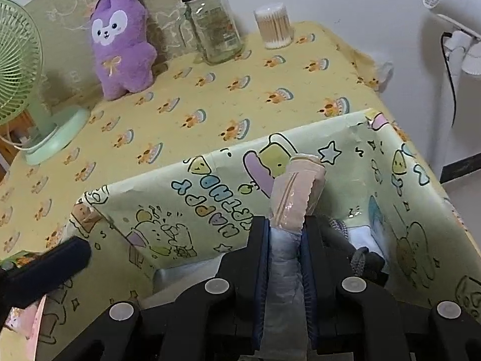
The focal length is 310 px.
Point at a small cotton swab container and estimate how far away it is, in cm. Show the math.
Position in the image: (272, 27)
Edges: (259, 31), (289, 21)
Apparent size = √((289 − 259)² + (31 − 21)²) = 32 px
Physical size ≈ 5.6 cm
Distance from the camera = focal length × physical size / apparent size = 310 × 5.6 / 32 = 54.2 cm
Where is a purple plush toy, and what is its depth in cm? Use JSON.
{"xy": [120, 44], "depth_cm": 49.3}
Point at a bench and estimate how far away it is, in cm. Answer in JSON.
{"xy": [234, 100], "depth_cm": 41.4}
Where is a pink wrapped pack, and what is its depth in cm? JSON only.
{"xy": [297, 198], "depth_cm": 11.8}
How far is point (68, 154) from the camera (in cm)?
43.9
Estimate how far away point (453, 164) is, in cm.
102.5
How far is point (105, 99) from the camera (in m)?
0.57
